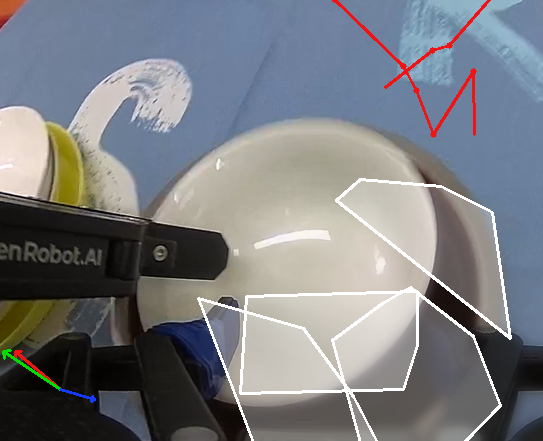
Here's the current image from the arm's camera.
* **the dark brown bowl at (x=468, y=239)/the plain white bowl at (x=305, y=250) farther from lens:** the plain white bowl
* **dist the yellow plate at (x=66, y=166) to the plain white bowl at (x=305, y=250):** 16.4 centimeters
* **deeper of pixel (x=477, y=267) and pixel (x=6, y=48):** pixel (x=6, y=48)
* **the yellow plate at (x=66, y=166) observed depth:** 24.3 centimeters
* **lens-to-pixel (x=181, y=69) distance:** 30.6 centimeters
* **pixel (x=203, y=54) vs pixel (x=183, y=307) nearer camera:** pixel (x=183, y=307)
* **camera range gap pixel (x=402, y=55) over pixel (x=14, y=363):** 4.3 centimeters
